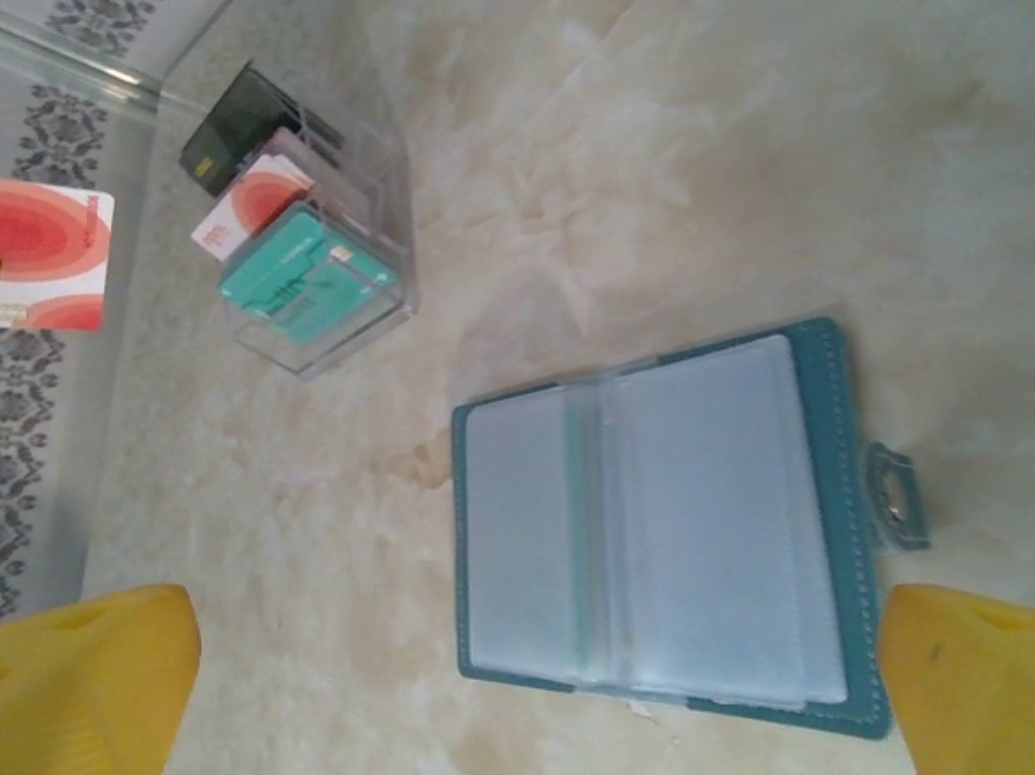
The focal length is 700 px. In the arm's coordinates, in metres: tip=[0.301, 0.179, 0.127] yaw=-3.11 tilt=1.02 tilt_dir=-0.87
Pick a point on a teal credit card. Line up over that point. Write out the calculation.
Teal credit card: at (301, 276)
Where the gripper would land: (856, 592)
Gap right in the image ~ -0.238 m
Gap up in the image ~ 0.145 m
Image right, in the arm's axes = (cos(yaw), sin(yaw)) = (cos(-3.11), sin(-3.11)) = (-1.000, -0.032)
Image up, in the arm's axes = (-sin(yaw), cos(yaw)) = (0.032, -1.000)
Move = gap right * image right + gap up * image up = -0.238 * (-1.000, -0.032) + 0.145 * (0.032, -1.000) = (0.243, -0.137) m
New position = tip + move = (0.301, 0.179) + (0.243, -0.137) = (0.544, 0.042) m
Length of the move = sqrt(0.243**2 + (-0.137)**2) = 0.279 m
Lined up before the move (within 0.02 m)? 0.279 >= 0.02, so no
